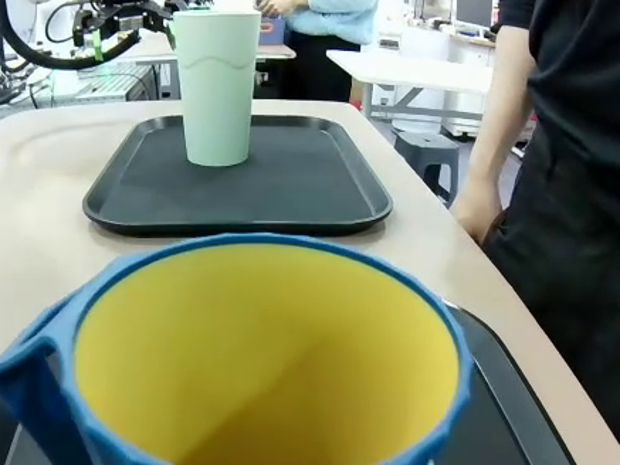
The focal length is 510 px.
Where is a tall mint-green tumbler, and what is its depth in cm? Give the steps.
Location: (214, 85)
Edges: (180, 87), (253, 87)
Apparent size = 253 − 180 = 73 px
Real size ≈ 7.3 cm
Distance = focal length × real size ÷ apparent size = 510 × 7.3 ÷ 73 = 51.0 cm
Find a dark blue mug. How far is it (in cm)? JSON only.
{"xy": [264, 369], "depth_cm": 13.8}
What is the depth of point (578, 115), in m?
0.33
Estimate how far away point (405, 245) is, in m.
0.39
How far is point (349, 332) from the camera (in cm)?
12.5
